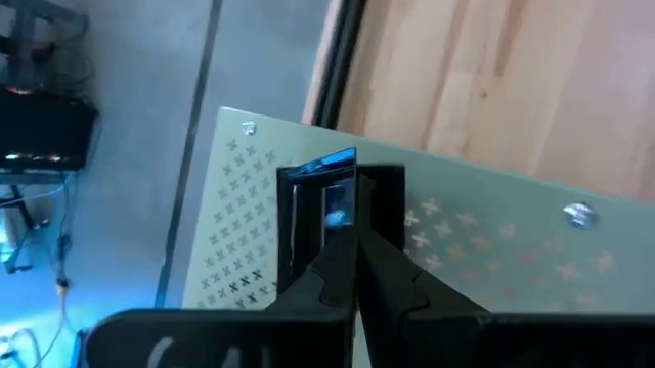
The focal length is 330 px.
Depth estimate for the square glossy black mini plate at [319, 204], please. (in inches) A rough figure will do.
Depth: 6 inches.
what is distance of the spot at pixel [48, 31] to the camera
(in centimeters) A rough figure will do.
Maybe 244 centimeters.
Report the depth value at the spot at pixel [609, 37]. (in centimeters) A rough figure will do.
Roughly 23 centimeters from the viewpoint.
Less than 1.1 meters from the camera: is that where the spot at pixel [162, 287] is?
no
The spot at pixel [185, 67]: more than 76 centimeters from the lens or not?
yes
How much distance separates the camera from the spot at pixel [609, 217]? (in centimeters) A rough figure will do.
It's 12 centimeters away.
